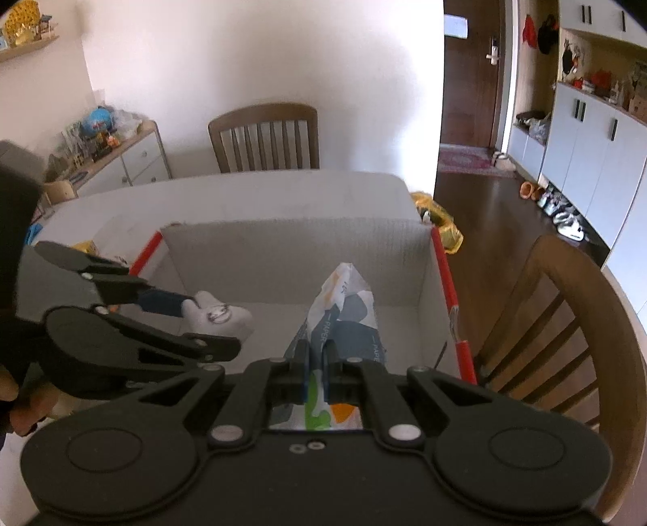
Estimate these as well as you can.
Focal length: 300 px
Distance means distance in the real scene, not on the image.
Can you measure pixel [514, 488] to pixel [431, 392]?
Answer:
40 mm
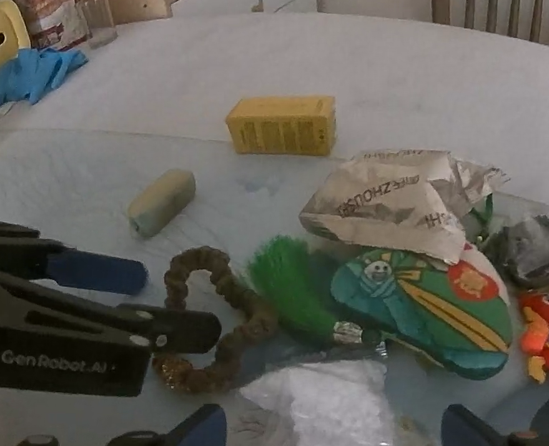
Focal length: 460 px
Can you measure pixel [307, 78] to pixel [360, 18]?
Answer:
182 mm
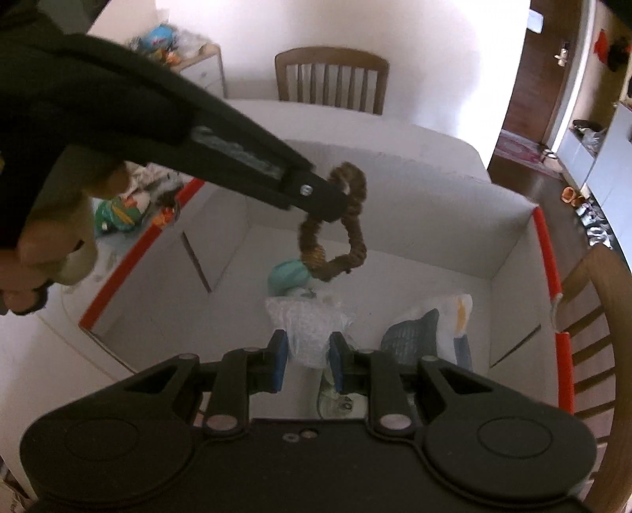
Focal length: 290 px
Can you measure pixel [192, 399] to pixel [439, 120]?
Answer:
1327 mm
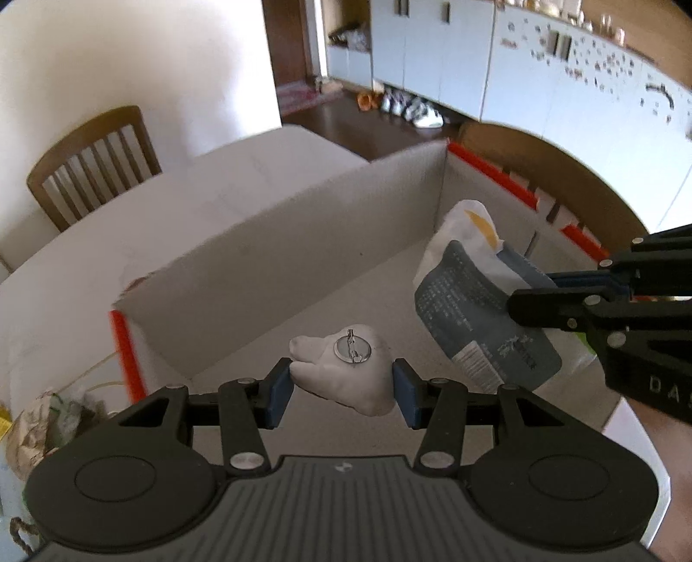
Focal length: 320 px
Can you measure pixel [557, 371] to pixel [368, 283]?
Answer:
185 mm
